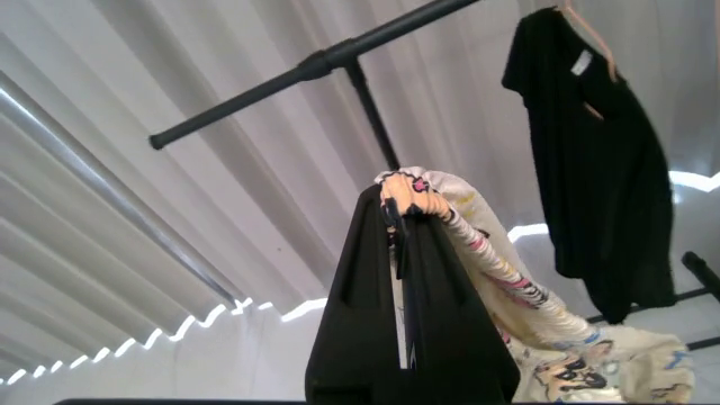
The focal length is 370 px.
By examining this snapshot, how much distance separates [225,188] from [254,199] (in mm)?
109

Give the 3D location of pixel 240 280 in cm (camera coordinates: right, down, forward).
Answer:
(-52.2, 34.6, 162.8)

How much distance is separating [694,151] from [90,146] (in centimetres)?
204.9

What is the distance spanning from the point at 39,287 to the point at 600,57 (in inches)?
85.81

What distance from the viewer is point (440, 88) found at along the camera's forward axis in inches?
42.12

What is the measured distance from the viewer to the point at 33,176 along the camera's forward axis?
1.262m

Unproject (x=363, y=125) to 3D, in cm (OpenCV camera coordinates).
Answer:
(2.4, -24.9, 115.9)

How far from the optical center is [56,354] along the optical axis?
1978mm

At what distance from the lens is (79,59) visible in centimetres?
97.8

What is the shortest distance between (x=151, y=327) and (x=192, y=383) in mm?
445

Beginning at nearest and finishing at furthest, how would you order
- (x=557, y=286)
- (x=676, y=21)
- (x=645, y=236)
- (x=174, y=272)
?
1. (x=645, y=236)
2. (x=676, y=21)
3. (x=557, y=286)
4. (x=174, y=272)

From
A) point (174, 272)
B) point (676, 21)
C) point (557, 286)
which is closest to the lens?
point (676, 21)

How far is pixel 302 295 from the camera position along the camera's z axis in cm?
170.0

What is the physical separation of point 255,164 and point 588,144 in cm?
96.6

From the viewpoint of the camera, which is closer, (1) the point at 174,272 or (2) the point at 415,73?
(2) the point at 415,73

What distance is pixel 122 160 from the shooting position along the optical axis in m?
1.203

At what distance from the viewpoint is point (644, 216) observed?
637 millimetres

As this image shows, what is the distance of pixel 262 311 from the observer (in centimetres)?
174.2

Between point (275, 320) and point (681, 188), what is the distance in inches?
67.40

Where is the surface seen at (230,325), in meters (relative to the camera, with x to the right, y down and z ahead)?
(-0.616, 0.596, 1.764)

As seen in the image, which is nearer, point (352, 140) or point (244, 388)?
point (352, 140)

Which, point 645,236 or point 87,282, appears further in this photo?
point 87,282

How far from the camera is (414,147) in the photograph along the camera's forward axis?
1225 mm
